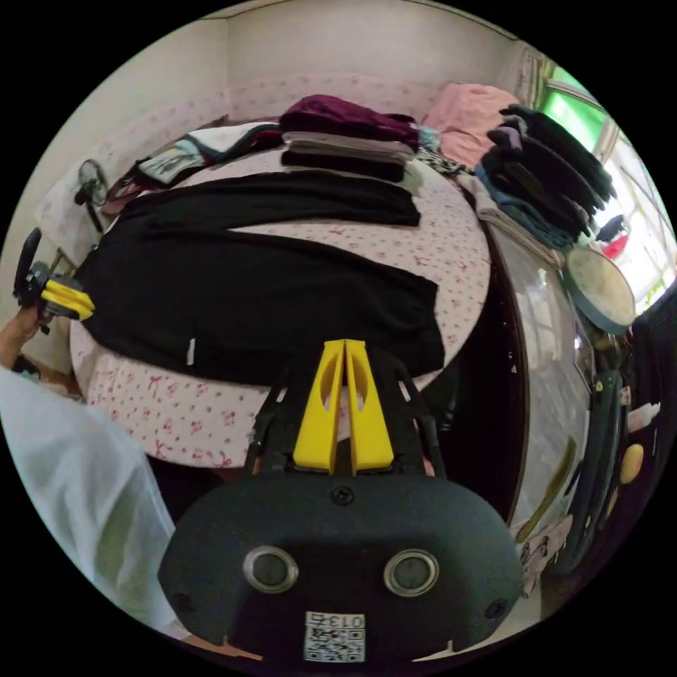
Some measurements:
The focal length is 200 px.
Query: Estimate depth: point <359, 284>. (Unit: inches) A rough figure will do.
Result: Around 10 inches.
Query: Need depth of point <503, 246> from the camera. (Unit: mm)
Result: Around 312 millimetres.
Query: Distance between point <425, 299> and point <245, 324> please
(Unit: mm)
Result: Around 242 millimetres.
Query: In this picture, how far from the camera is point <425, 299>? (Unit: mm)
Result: Around 259 millimetres.
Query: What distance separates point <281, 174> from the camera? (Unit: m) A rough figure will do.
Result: Around 0.36 metres.
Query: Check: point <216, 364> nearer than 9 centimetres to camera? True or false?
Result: False.
